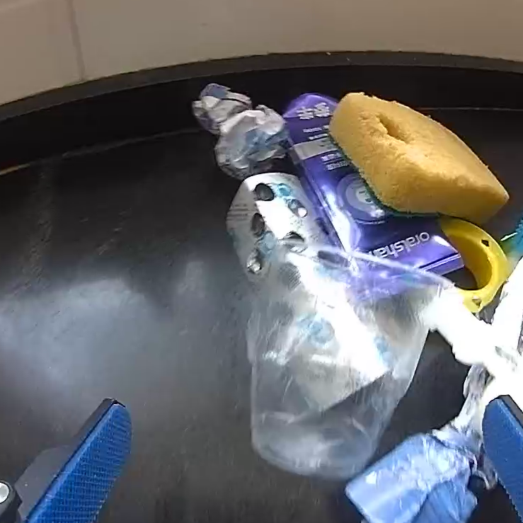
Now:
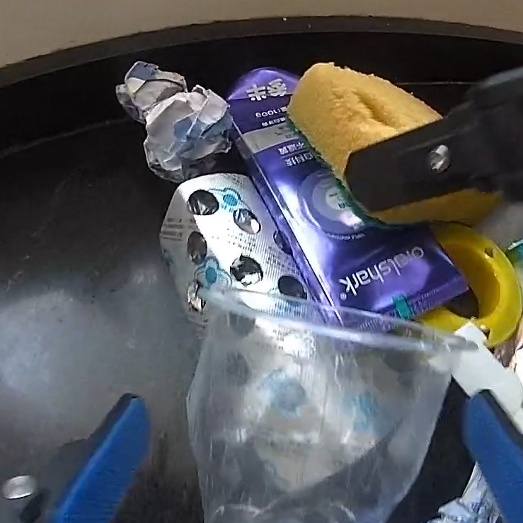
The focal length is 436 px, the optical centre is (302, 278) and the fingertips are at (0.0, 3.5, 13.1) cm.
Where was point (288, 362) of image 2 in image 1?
[322, 307]
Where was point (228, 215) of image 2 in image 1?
[282, 202]
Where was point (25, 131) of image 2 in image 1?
[115, 132]
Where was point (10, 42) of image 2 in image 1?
[106, 59]
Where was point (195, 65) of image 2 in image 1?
[259, 88]
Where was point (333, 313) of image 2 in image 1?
[358, 276]
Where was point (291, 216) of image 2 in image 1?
[329, 207]
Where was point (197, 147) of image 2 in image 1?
[260, 151]
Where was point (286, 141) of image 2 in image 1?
[328, 151]
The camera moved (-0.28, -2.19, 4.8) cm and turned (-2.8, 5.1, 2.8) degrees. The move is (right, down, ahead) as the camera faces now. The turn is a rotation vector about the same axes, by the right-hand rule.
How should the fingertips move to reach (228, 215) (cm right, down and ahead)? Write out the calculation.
In image 1: (282, 202)
Lens distortion: small
Without the rotation = (282, 202) rotated by (2.8, -5.1, -2.8) degrees = (238, 181)
Parallax in y = 181 - 215 = -34 px
Pixels from centre = 181 - 278 = -97 px
Depth = (focal length · move down - pixels from centre · move ahead) / parallax = (436 · (-2.19) - (-97) · 4.8) / (-34) = (-954.84 - (-465.6)) / (-34) = -489.24 / (-34) = 14.4 cm
Right of the camera = (x - centre x) · depth / focal length = (228 - 302) · 14.4 / 436 = -2.4 cm
Down from the camera = (y - centre y) · depth / focal length = (215 - 278) · 14.4 / 436 = -2.1 cm
Offset = (right, down, depth) - fingertips = (-2.4, -2.1, 14.4) - (0.0, 3.5, 13.1) = (-2.4, -5.6, 1.3) cm
If I closed now, would that point be between the fingertips? no
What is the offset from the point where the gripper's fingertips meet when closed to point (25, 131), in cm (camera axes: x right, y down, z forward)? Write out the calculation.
In image 1: (115, 132)
Lens distortion: too large to triangulate
Depth by eye ≈ 17.6 cm
Right of the camera ≈ -13.8 cm
Down from the camera ≈ -7.4 cm
Offset = (right, down, depth) - fingertips = (-13.8, -7.4, 17.6) - (0.0, 3.5, 13.1) = (-13.8, -10.9, 4.5) cm
If I closed now, would that point be between the fingertips? no
